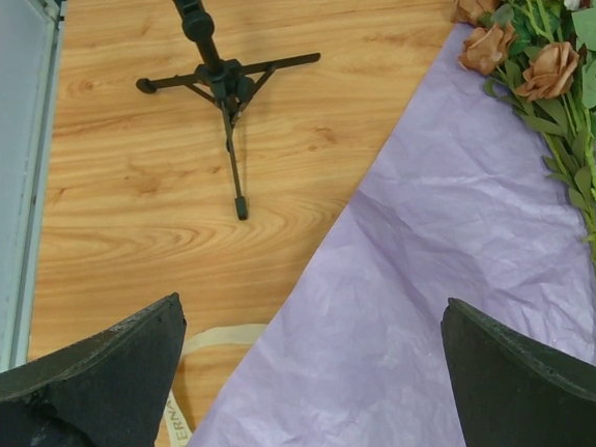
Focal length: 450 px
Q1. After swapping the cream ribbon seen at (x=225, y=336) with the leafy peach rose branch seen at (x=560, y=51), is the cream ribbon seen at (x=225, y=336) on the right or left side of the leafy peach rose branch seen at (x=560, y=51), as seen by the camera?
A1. Right.

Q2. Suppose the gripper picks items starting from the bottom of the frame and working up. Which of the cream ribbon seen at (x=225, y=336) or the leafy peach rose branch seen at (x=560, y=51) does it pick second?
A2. The leafy peach rose branch.

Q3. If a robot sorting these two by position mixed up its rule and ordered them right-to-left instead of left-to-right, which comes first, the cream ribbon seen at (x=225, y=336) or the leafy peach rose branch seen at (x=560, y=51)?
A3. The leafy peach rose branch.

